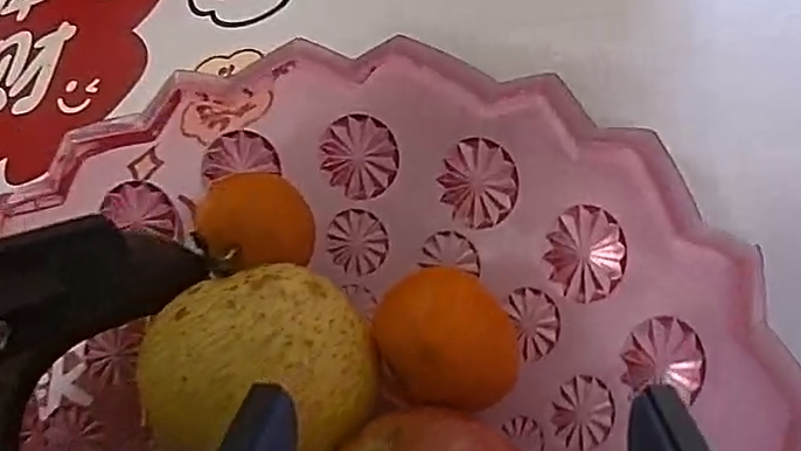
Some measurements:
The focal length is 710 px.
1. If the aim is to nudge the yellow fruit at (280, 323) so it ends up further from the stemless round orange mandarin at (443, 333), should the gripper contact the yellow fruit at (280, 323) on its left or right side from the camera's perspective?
right
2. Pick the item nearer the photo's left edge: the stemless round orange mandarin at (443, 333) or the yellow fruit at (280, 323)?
the yellow fruit
